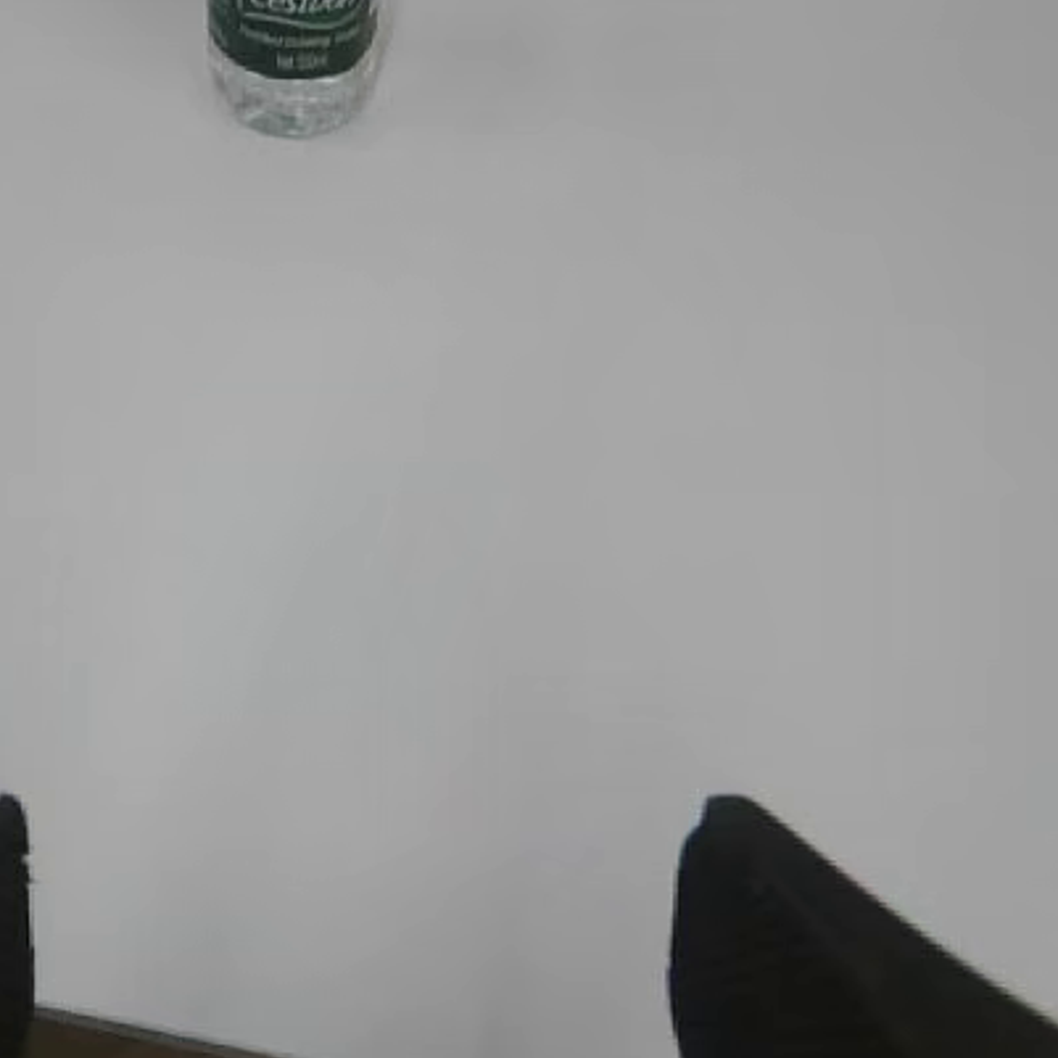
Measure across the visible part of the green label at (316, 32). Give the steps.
Real size ≈ 5.5 cm
Endpoints: (212, 32), (373, 32)
Size in the image = 373 − 212 = 161 px
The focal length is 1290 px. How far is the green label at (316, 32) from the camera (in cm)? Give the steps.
Depth = focal length × real size / size in the image = 1290 × 5.5 / 161 = 44.1 cm
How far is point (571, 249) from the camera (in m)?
0.45
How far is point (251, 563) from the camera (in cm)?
37.8
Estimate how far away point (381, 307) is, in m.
0.43
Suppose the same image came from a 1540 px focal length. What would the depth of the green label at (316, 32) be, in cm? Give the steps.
Depth = focal length × real size / size in the image = 1540 × 5.5 / 161 = 52.6 cm
